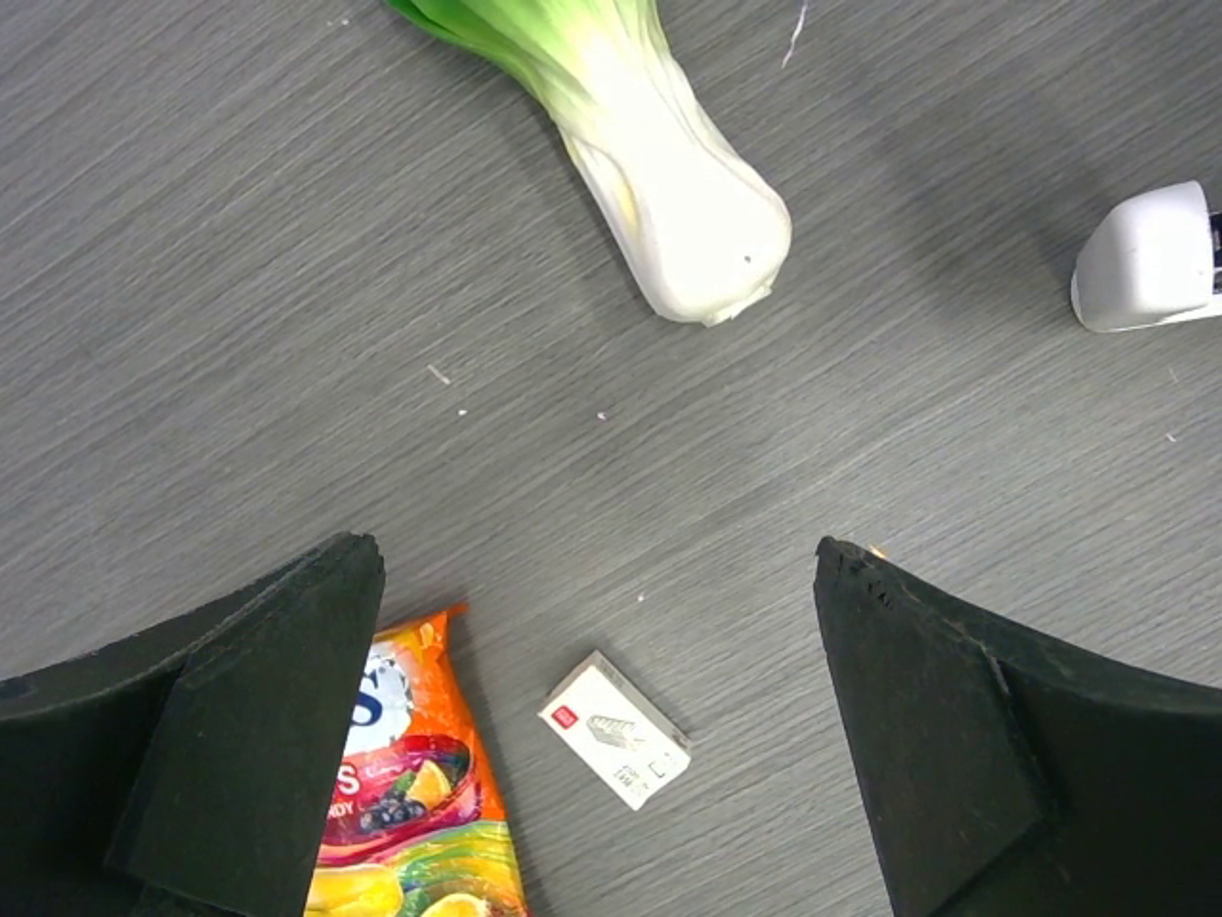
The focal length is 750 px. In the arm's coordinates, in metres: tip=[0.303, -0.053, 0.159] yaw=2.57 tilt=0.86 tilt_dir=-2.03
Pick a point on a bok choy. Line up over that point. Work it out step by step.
Bok choy: at (701, 230)
Spot straight below the gripper: (647, 502)
Offset right in the picture ≈ 0.021 m
Offset up in the picture ≈ 0.088 m
Picture right, in the arm's axes = (cos(yaw), sin(yaw)) = (cos(2.57), sin(2.57)) = (-0.841, 0.541)
Picture up, in the arm's axes = (-sin(yaw), cos(yaw)) = (-0.541, -0.841)
Move = offset right × picture right + offset up × picture up = 0.021 × (-0.841, 0.541) + 0.088 × (-0.541, -0.841) = (-0.065, -0.063) m
New position = tip + move = (0.303, -0.053) + (-0.065, -0.063) = (0.238, -0.116) m
Length of the move = √((-0.065)² + (-0.063)²) = 0.091 m
Already lined up (within 0.02 m)? 0.091 ≥ 0.02, so no
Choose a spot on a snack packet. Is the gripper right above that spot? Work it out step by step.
Snack packet: at (417, 845)
Spot straight below the gripper: (647, 502)
Offset right in the picture ≈ -0.086 m
Offset up in the picture ≈ -0.130 m
Picture right, in the arm's axes = (cos(yaw), sin(yaw)) = (cos(2.57), sin(2.57)) = (-0.841, 0.541)
Picture up, in the arm's axes = (-sin(yaw), cos(yaw)) = (-0.541, -0.841)
Move = offset right × picture right + offset up × picture up = -0.086 × (-0.841, 0.541) + (-0.130) × (-0.541, -0.841) = (0.143, 0.063) m
New position = tip + move = (0.303, -0.053) + (0.143, 0.063) = (0.446, 0.010) m
Length of the move = √(0.143² + 0.063²) = 0.156 m
Lined up (within 0.02 m)? 0.156 ≥ 0.02, so no
